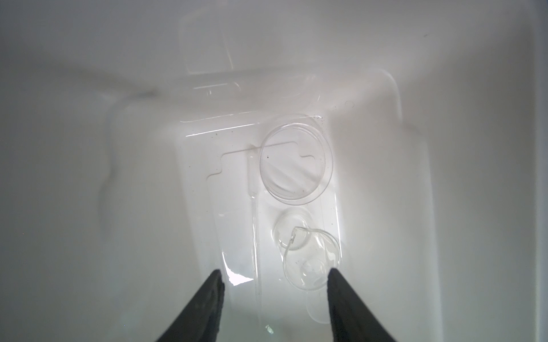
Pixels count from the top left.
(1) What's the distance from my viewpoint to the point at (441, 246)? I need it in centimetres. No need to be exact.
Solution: It's roughly 14 centimetres from the lens.
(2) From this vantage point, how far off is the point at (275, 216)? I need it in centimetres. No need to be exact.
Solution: Approximately 25 centimetres.
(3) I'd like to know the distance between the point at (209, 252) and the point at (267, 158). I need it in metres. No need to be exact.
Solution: Somewhere around 0.13 metres.
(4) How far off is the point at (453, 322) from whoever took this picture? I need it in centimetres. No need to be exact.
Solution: Looks like 14 centimetres.
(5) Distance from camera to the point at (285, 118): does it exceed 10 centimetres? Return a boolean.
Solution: true
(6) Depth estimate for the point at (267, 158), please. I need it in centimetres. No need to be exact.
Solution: Looks like 24 centimetres.
